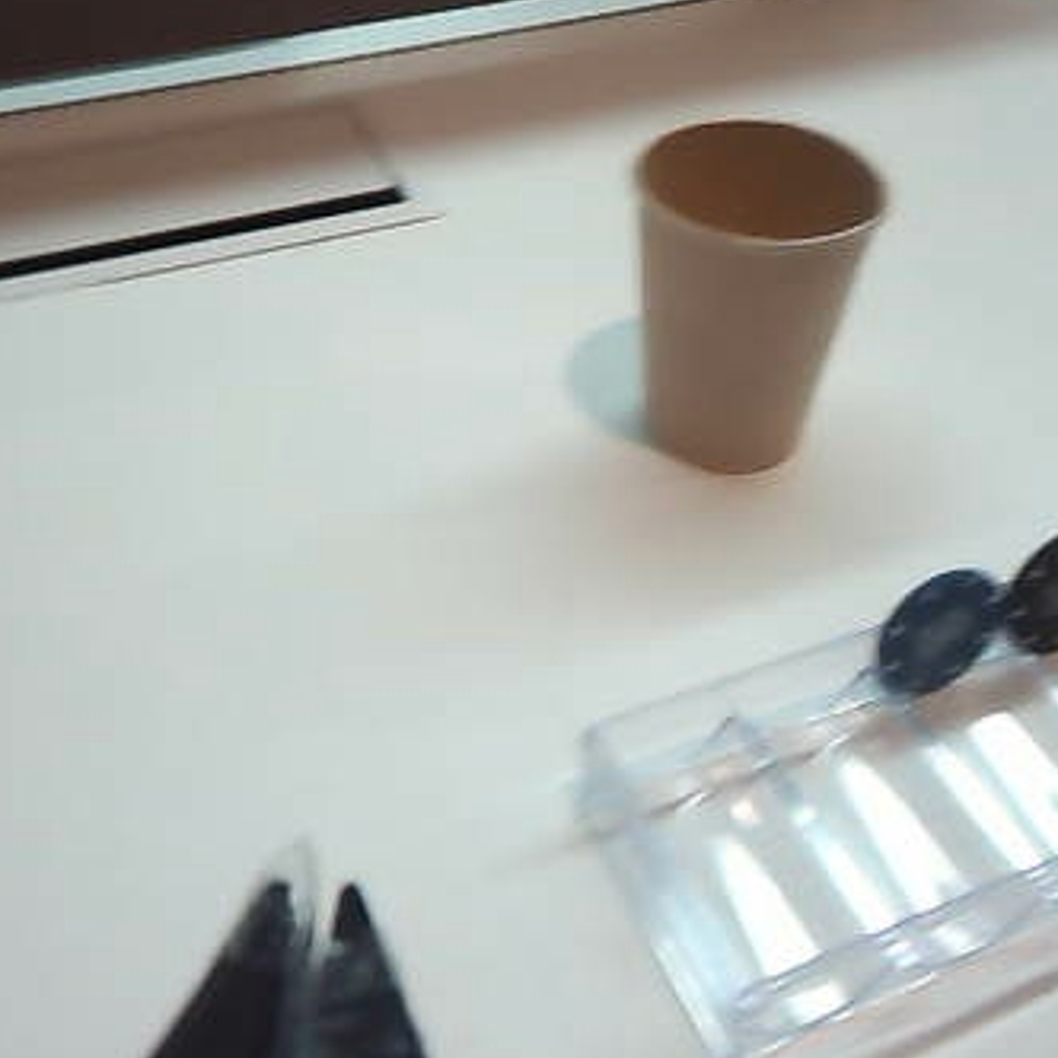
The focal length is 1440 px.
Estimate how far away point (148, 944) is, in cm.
33.1
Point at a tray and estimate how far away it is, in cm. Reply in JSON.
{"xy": [820, 839], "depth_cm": 34.8}
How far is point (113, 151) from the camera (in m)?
0.631
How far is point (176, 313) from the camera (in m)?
0.531
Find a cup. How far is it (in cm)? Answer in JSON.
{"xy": [756, 208], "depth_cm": 46.3}
